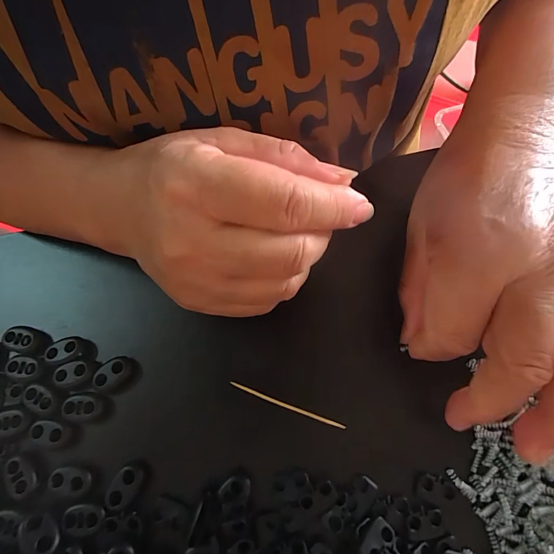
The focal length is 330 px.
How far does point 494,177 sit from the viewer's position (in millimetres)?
132

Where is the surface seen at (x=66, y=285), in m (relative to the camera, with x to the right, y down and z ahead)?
(-0.444, 0.018, 0.699)

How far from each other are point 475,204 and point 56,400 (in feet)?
0.724

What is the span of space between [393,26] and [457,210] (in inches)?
3.37

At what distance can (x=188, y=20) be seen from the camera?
141 mm

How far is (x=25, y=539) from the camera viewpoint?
14.8cm

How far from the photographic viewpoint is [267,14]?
5.62 inches

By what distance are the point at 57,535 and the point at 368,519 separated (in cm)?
14.3

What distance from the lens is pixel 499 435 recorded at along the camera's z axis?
159 millimetres

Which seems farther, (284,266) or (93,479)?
(93,479)

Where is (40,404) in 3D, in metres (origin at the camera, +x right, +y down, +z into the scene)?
(-0.124, 0.067, 0.174)

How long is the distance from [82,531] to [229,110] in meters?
0.211

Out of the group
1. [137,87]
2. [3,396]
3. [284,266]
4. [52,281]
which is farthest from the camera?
[52,281]

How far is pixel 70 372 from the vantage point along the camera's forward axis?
0.179 metres

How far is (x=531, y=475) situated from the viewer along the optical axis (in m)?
0.154

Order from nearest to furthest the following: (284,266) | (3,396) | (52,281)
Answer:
(284,266), (3,396), (52,281)

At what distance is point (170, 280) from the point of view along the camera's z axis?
132mm

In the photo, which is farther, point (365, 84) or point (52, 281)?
point (52, 281)

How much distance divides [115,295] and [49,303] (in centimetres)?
13.8

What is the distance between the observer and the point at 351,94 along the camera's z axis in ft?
0.533

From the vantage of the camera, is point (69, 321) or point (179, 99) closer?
point (179, 99)

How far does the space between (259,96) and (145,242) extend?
88mm

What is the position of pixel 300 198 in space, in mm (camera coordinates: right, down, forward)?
(8, -27, 116)
